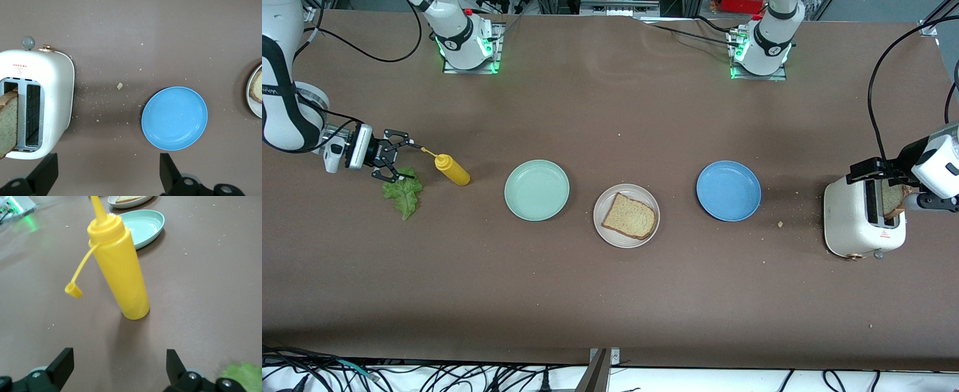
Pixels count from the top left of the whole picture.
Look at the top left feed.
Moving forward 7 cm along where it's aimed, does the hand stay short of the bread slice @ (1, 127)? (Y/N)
Y

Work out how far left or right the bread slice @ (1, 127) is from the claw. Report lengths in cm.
For the bread slice @ (1, 127): 18.7 cm left.

